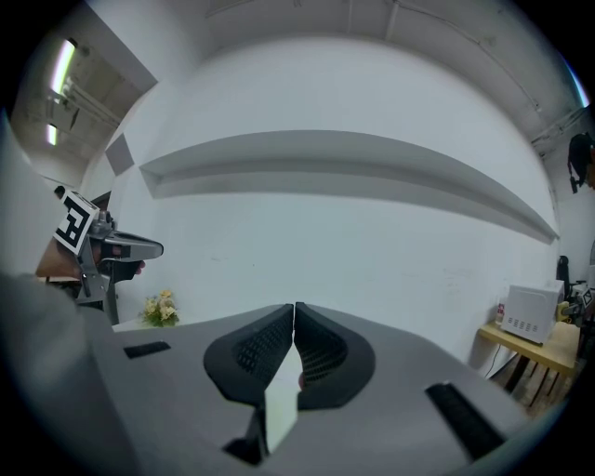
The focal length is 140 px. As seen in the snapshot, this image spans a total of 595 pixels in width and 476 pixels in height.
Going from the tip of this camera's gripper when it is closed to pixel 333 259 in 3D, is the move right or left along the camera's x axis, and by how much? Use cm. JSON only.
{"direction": "right", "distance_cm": 13.3}

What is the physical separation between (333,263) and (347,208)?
0.688 ft

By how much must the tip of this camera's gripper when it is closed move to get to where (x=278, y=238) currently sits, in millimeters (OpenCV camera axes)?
(-66, -44, 414)

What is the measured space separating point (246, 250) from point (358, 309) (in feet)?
1.563

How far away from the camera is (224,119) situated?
419 millimetres

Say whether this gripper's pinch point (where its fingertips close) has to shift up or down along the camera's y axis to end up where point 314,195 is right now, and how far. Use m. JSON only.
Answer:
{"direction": "up", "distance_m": 0.208}

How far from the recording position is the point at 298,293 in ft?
1.603

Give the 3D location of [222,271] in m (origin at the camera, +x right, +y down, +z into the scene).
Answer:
(-0.310, 0.143, 0.530)

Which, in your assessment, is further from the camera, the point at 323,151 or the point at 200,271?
the point at 200,271

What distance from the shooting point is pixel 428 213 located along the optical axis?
46.5cm

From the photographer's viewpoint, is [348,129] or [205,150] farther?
[205,150]

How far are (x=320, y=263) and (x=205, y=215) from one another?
541 mm

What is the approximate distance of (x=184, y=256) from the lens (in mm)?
560

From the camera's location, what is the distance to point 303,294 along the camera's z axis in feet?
1.596

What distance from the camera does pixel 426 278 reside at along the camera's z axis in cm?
44.0

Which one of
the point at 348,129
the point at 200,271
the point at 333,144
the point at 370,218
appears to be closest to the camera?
the point at 348,129

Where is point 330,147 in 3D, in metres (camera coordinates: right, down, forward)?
(0.116, -0.318, 0.448)

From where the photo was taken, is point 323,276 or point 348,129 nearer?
point 348,129

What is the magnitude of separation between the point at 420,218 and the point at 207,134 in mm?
914

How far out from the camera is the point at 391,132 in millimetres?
345

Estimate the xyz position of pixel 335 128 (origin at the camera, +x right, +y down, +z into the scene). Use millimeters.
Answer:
(114, -332, 365)

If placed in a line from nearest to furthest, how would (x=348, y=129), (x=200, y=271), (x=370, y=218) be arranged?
(x=348, y=129) → (x=370, y=218) → (x=200, y=271)

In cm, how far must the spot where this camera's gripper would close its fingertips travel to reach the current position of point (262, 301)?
45.5

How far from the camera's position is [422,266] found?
0.447m

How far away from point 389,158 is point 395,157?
0.083 feet

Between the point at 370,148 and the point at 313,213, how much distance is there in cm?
31.5

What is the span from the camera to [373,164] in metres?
0.501
